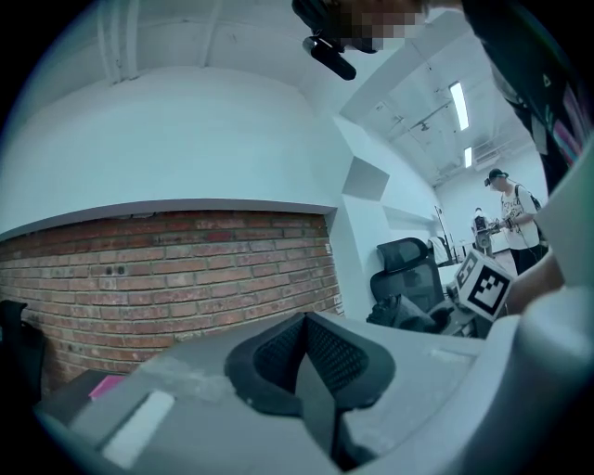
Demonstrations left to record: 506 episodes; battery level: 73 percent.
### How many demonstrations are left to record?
There are 506 episodes left to record.

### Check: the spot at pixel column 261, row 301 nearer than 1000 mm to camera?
yes

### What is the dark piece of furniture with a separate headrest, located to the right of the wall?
An office chair.

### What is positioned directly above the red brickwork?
A plain white section of wall is directly above the red brickwork.

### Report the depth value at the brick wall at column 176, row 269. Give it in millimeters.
roughly 442 mm

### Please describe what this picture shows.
The picture shows a wide-angle view of a bright indoor room with a brick and white wall, a dark office chair, people in the background, and black gripper jaws in the foreground.

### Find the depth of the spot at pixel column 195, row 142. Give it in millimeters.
roughly 461 mm

